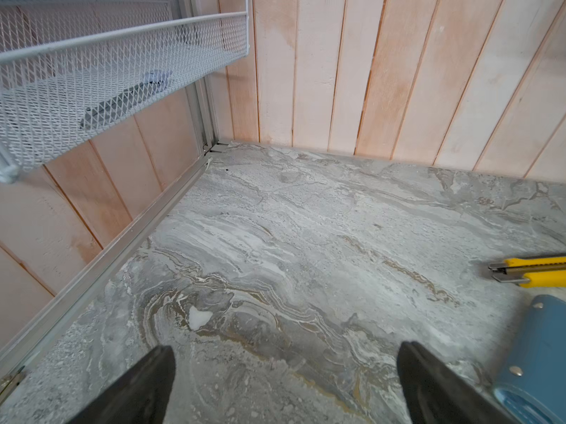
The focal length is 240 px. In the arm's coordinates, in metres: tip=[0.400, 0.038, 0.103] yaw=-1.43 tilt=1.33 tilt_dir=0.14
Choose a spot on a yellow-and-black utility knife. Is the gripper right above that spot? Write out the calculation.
Yellow-and-black utility knife: at (552, 276)
Spot straight below the gripper: (285, 413)
Offset right in the image ≈ 0.244 m
Offset up in the image ≈ 0.091 m
Image right, in the arm's axes = (cos(yaw), sin(yaw)) = (cos(-1.43), sin(-1.43)) = (0.140, -0.990)
Image up, in the arm's axes = (-sin(yaw), cos(yaw)) = (0.990, 0.140)
Move = offset right × image right + offset up × image up = 0.244 × (0.140, -0.990) + 0.091 × (0.990, 0.140) = (0.124, -0.229) m
Target = tip + move = (0.400, 0.038) + (0.124, -0.229) = (0.524, -0.191) m
Length of the move = √(0.124² + (-0.229)²) = 0.260 m
Lined up (within 0.02 m)? 0.260 ≥ 0.02, so no
